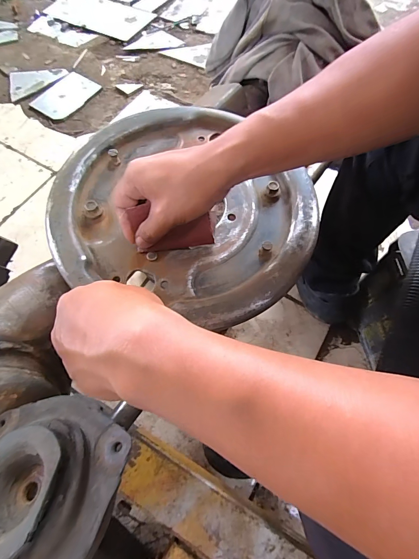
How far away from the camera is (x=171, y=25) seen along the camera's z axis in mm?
1092

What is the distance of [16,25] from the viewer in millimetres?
1085

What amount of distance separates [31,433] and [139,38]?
4.062 feet

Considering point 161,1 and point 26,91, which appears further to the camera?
point 161,1

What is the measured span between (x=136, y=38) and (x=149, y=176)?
108.4 cm

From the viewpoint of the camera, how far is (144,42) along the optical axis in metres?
1.045

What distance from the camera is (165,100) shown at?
0.948m

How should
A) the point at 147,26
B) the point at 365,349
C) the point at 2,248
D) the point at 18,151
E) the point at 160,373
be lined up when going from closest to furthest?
the point at 160,373, the point at 2,248, the point at 365,349, the point at 18,151, the point at 147,26

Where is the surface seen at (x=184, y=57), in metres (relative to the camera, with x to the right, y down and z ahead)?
(-0.080, -0.720, 1.019)

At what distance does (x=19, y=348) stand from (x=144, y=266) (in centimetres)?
14.4

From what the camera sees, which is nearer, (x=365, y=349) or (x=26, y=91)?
(x=365, y=349)

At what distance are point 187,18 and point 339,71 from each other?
45.16 inches

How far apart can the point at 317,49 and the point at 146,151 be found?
0.284m

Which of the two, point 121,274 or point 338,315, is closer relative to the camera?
point 121,274

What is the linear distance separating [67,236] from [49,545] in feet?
0.839

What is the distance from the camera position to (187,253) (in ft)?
1.120

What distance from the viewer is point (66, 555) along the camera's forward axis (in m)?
0.189

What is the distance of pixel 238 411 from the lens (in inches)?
5.51

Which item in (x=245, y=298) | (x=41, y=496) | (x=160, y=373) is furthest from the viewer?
(x=245, y=298)

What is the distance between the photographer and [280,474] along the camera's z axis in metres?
0.137

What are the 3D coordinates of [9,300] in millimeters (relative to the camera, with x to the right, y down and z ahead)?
(-197, 20, 310)

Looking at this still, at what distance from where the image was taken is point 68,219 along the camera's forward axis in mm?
342

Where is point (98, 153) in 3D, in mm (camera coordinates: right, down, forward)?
(-136, -154, 383)
